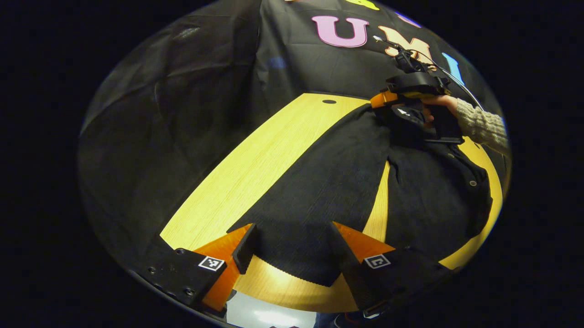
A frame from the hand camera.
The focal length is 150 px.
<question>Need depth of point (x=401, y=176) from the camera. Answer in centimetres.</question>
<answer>18.2</answer>
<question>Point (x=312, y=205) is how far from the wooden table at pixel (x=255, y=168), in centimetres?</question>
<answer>11.1</answer>
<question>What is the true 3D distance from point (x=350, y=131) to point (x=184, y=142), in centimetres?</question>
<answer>46.3</answer>
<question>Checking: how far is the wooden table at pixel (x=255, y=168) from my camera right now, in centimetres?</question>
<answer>22.4</answer>
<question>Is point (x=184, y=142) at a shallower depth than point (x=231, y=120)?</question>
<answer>Yes.</answer>
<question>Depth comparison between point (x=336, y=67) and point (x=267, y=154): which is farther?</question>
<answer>point (x=336, y=67)</answer>
